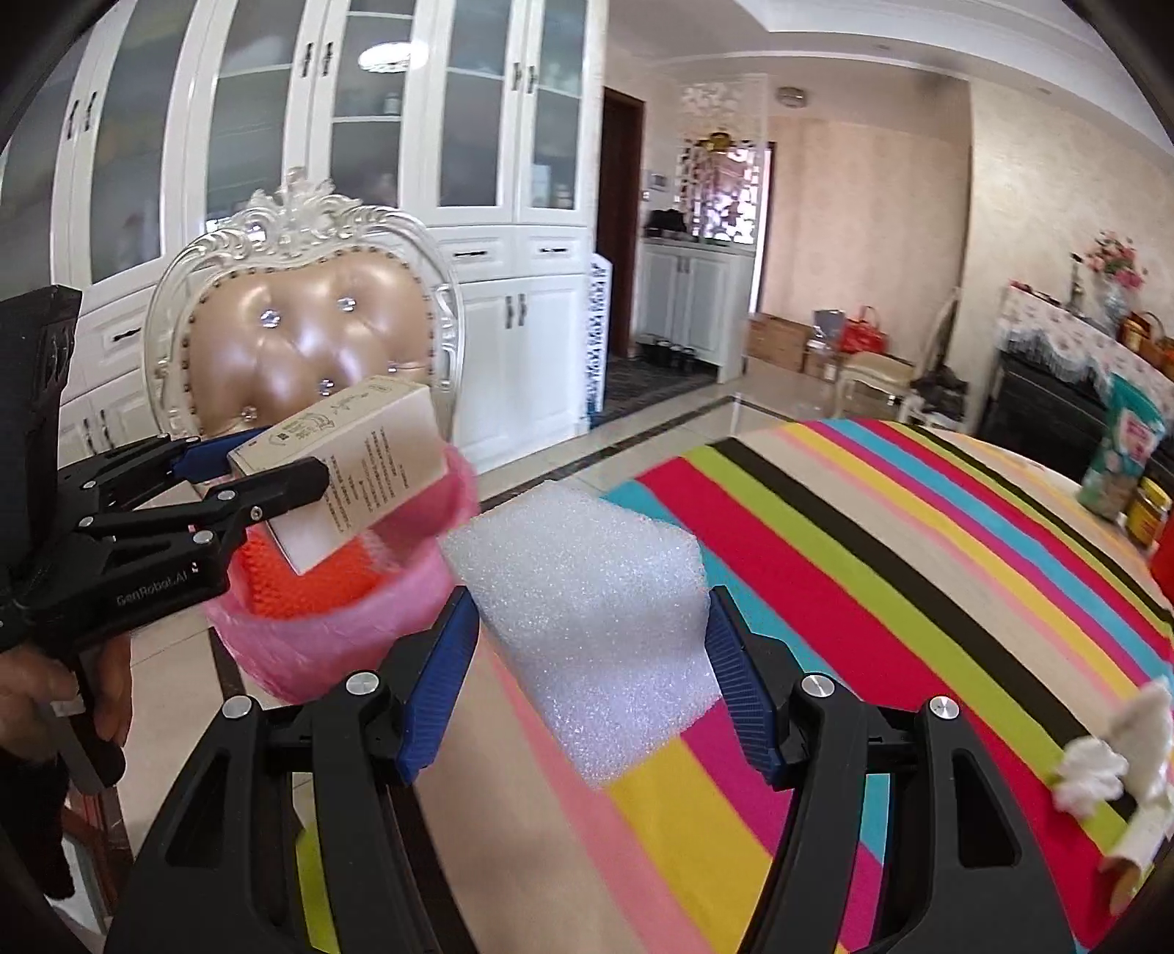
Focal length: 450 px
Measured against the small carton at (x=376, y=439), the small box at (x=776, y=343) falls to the right in the image.
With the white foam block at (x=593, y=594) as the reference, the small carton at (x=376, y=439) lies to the left in the picture.
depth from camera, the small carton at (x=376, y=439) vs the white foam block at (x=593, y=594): farther
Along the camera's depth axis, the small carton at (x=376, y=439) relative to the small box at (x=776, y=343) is closer.
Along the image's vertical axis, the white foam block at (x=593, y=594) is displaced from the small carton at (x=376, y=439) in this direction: down.
